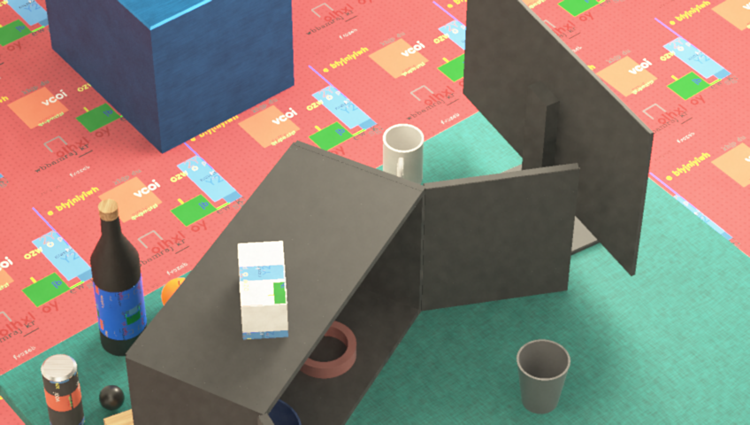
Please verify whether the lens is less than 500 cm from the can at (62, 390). Yes.
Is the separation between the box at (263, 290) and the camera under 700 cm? Yes.
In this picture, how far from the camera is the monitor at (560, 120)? 338 cm.
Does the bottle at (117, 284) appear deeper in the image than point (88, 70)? No.
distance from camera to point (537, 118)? 339 cm.
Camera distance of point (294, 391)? 327 cm.
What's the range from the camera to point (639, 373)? 332 cm.
